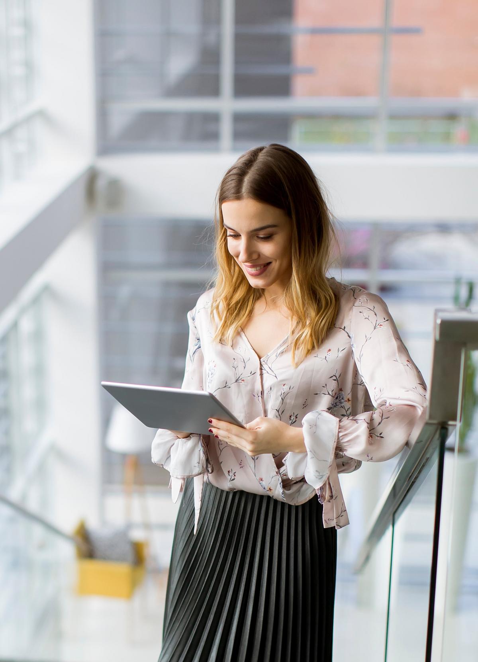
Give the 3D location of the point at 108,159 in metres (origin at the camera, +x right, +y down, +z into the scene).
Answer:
(-1.00, -1.32, 5.67)

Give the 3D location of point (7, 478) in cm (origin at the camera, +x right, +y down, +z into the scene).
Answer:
(-183, 117, 582)

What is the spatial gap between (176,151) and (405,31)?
6.79ft

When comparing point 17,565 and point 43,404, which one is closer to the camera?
point 17,565

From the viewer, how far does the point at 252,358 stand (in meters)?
1.65

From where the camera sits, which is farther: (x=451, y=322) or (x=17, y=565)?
(x=17, y=565)

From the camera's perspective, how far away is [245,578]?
1640mm

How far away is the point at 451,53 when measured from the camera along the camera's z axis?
5.95 metres

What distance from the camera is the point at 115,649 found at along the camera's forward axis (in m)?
6.44

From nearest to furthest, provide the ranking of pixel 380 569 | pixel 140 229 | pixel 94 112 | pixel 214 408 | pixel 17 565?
pixel 214 408
pixel 380 569
pixel 17 565
pixel 94 112
pixel 140 229

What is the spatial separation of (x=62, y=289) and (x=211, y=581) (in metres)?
4.88

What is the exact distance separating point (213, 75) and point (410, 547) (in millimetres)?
5135

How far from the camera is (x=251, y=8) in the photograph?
581 cm

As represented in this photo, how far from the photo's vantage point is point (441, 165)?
216 inches

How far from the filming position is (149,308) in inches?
267

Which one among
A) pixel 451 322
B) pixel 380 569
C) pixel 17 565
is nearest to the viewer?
pixel 451 322

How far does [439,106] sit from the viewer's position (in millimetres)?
6074

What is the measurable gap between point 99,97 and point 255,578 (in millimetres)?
5083

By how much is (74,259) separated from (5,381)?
115cm

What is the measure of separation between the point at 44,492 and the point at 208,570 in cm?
547

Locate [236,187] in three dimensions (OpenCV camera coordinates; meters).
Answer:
(0.00, -0.30, 1.55)

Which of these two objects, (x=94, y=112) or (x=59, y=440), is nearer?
(x=94, y=112)

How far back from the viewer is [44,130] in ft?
18.2
